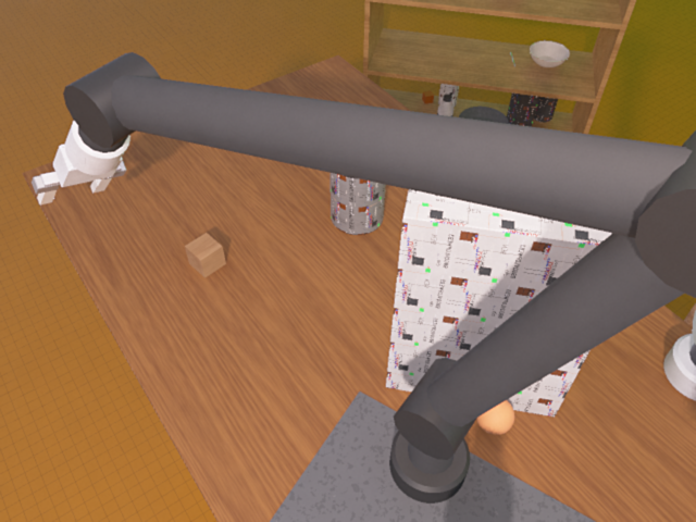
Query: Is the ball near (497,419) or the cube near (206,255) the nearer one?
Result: The ball
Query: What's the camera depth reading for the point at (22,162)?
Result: 2.130 meters
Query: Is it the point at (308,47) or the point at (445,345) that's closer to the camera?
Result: The point at (445,345)
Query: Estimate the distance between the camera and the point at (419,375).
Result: 0.679 meters
